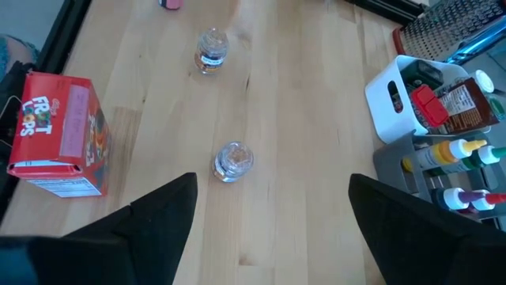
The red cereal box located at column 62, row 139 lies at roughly 0.171 meters from the camera.
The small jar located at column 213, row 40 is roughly 0.040 meters across.
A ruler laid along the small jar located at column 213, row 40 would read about 0.062 meters.
